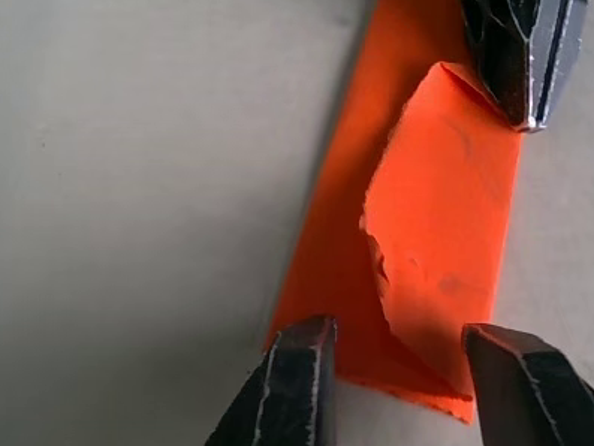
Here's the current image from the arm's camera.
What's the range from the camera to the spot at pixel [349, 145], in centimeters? roughly 13.4 cm
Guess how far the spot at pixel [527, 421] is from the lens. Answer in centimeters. roughly 7.0 cm
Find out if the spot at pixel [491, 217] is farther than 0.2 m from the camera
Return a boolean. false
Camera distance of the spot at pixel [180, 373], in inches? roughly 4.0 in
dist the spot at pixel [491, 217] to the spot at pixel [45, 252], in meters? roughly 0.091 m
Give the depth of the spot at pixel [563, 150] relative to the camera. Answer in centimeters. roughly 14.5 cm
